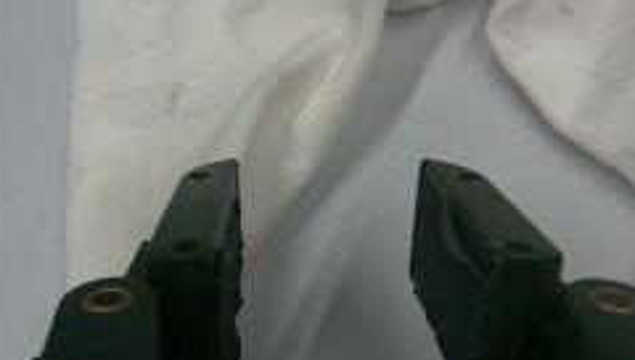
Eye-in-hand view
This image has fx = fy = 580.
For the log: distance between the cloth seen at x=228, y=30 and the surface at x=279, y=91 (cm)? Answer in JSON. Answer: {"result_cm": 3.8}
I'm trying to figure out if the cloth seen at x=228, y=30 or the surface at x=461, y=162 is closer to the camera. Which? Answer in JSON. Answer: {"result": "surface at x=461, y=162"}
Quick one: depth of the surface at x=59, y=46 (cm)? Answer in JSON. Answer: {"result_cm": 16.4}
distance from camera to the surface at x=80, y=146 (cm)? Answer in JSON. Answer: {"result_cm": 14.7}
